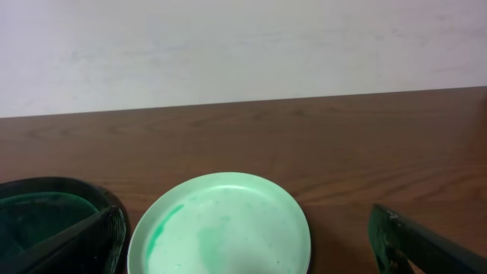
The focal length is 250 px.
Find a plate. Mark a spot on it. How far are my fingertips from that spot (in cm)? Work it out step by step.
Where the fingertips would meet: at (240, 226), depth ≈ 9.5 cm
Plate: at (224, 227), depth ≈ 29.3 cm
Ahead = object depth - fingertip depth = 29.3 - 9.5 = 19.8 cm
Right of the fingertips ≈ -2.0 cm
Down from the fingertips ≈ 7.3 cm
Distance = √(ahead² + right² + down²) = √(19.8² + (-2.0)² + 7.3²) = 21.2 cm
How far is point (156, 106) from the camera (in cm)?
65.2
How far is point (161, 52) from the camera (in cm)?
57.6
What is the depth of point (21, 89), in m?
0.641
